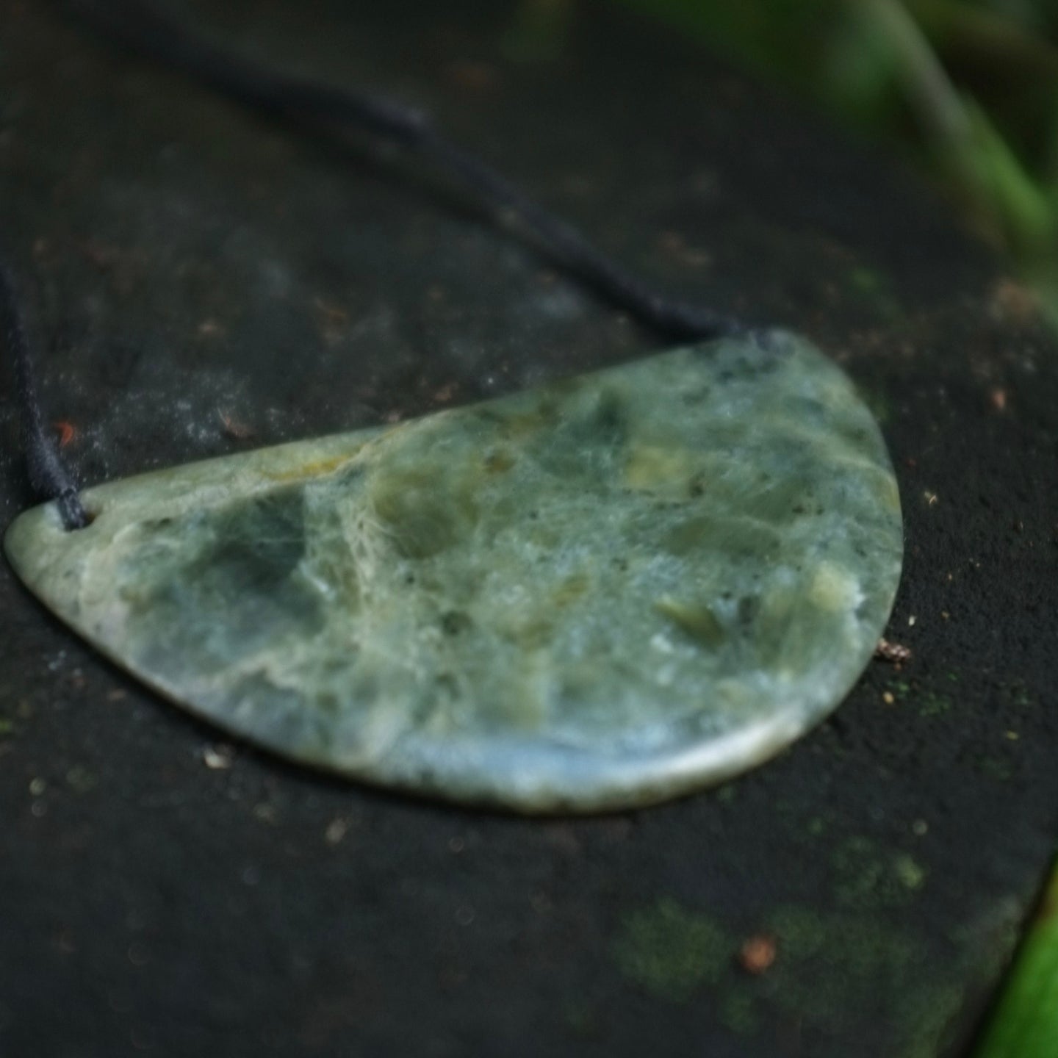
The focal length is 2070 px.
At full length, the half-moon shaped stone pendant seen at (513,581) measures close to 6.3 centimeters.
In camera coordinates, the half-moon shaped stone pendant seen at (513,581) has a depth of 15.5 centimeters.
